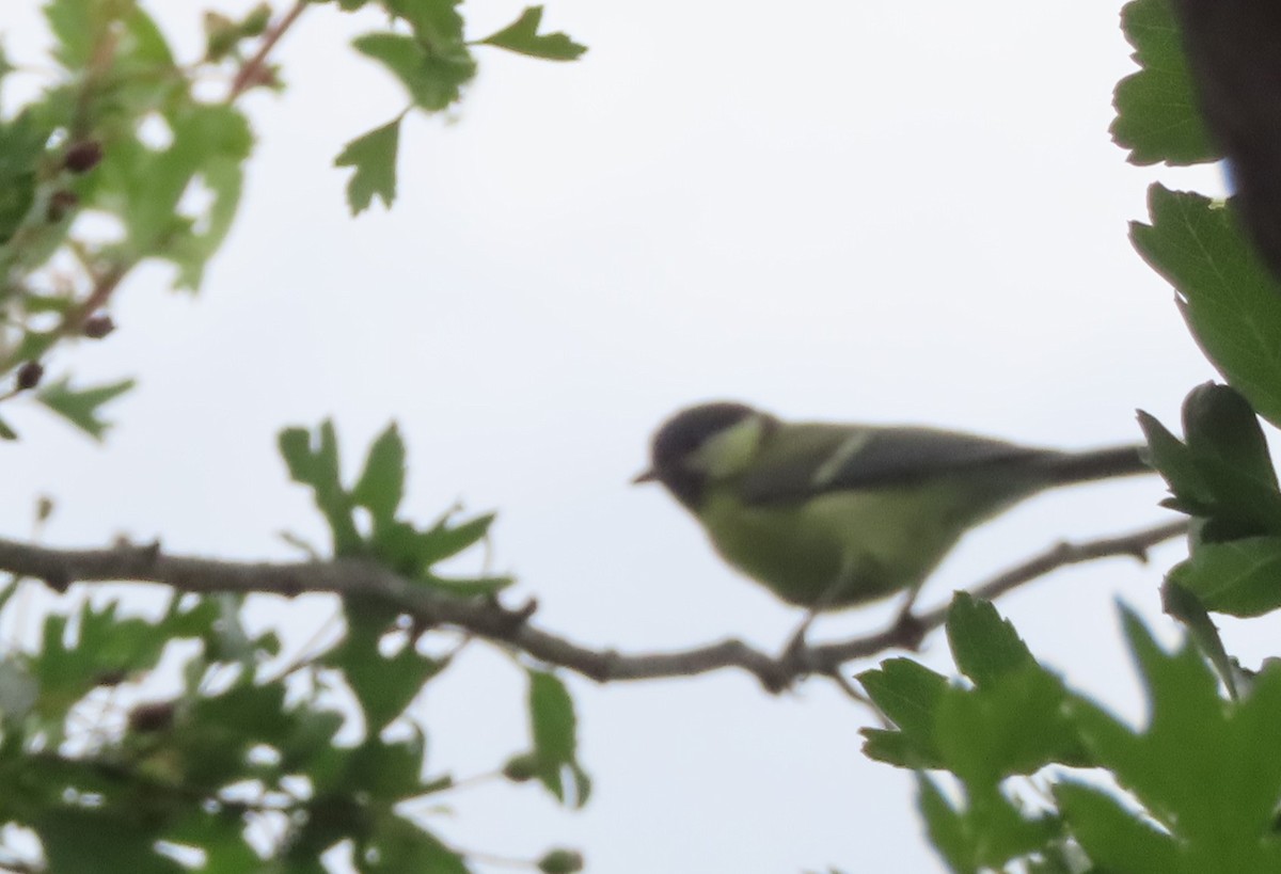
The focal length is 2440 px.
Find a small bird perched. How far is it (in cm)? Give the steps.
Location: (850, 495)
Endpoints: (634, 479), (1149, 472)
Apparent size = sqrt((1149 - 634)**2 + (479 - 472)**2) = 515 px
Actual size ~ 12.3 cm
Distance from the camera = focal length * actual size / apparent size = 2440 * 12.3 / 515 = 58.3 cm
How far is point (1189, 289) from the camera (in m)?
0.26
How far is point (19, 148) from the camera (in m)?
0.32
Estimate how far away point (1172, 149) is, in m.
0.27
